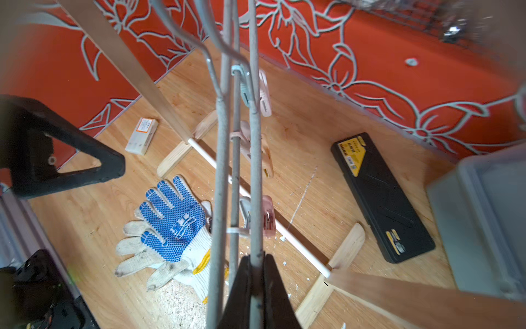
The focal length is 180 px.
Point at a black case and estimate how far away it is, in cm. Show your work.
Position in the image: (400, 232)
Edges: (360, 208), (400, 187)
Apparent span = sqrt((400 - 360)^2 + (208 - 187)^2) = 45 px
Physical span ≈ 9.2 cm
Depth = focal length * physical span / apparent span = 180 * 9.2 / 45 = 36.8 cm
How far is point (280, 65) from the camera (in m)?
0.58
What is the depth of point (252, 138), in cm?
10.7
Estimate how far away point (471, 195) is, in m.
0.29
